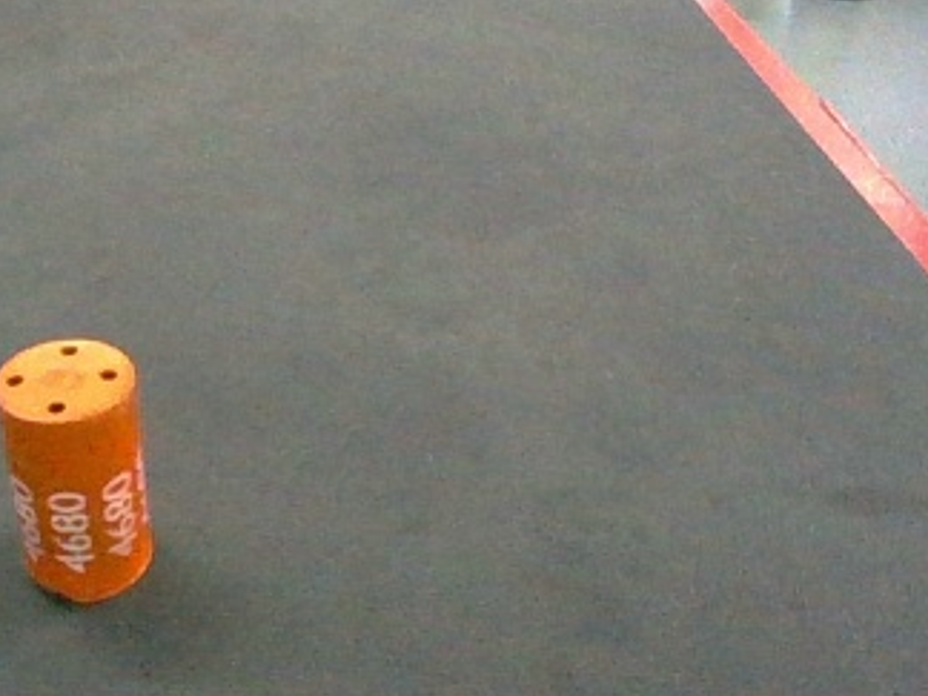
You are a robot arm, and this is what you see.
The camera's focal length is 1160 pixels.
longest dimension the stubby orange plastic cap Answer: 9.1 centimetres
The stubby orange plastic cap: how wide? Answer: 4.3 centimetres
